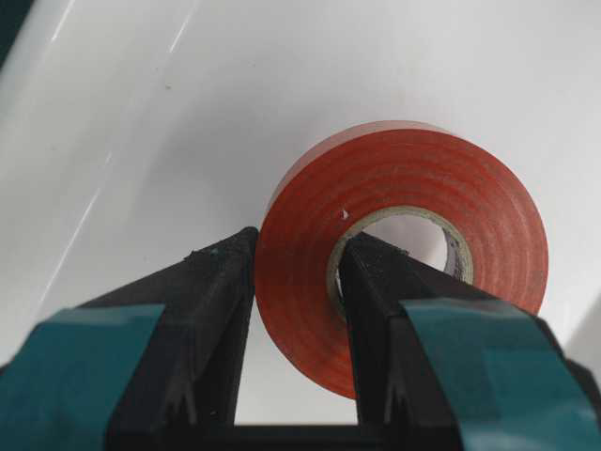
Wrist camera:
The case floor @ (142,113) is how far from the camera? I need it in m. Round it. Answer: I'd say 0.19m.
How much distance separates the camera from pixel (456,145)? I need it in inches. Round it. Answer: I'd estimate 5in.
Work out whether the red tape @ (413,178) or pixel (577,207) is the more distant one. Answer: Pixel (577,207) sits farther back.
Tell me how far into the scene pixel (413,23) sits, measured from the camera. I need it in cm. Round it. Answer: The camera is 19cm from pixel (413,23).
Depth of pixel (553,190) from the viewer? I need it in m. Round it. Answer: The camera is 0.20m from pixel (553,190).
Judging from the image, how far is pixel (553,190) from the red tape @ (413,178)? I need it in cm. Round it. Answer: They're about 9cm apart.
